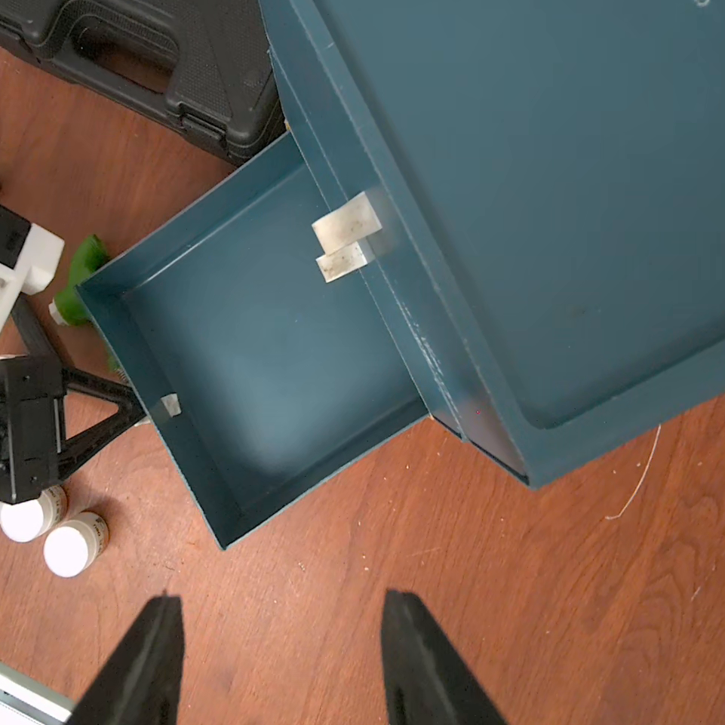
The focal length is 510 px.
Q: How much should the hand move in the plane at right angles to the fingers to point right at the closed black case at (127, 12)?
A: 10.8cm left, 11.8cm up.
Q: Am I to the right of the teal drawer at (262, 380), meaning I should slide left? Reply YES or NO.
A: YES.
Q: The teal drawer at (262, 380): still ahead of the fingertips after they advance 10cm in the direction they face? Reply YES or NO.
A: YES.
Q: What's the forward offset of the closed black case at (127, 12) from the fingertips along the tool axis?
A: Approx. 31.3cm.
